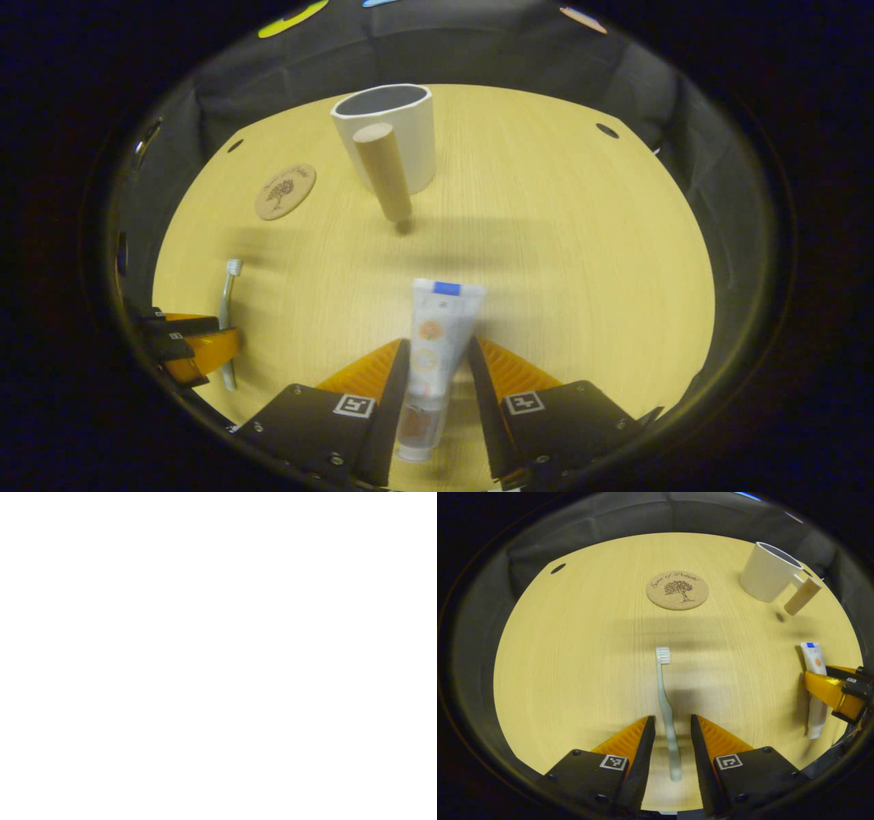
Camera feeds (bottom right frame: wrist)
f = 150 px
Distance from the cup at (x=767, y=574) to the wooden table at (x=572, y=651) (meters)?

A straight line from the wooden table at (x=572, y=651) to the cup at (x=767, y=574) would be 0.294 m long.

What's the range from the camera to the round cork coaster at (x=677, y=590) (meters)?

The round cork coaster at (x=677, y=590) is at a depth of 0.184 m.

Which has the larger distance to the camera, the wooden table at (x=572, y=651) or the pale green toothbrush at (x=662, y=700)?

When the wooden table at (x=572, y=651) and the pale green toothbrush at (x=662, y=700) are compared by camera distance, the farther is the wooden table.

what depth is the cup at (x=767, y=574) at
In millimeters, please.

The z-distance from the camera to the cup at (x=767, y=574) is 126 mm.

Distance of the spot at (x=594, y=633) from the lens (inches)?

Looking through the camera, the spot at (x=594, y=633) is about 7.0 in away.

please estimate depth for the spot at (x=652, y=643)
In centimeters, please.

In this image, the depth of the spot at (x=652, y=643) is roughly 16.4 cm.

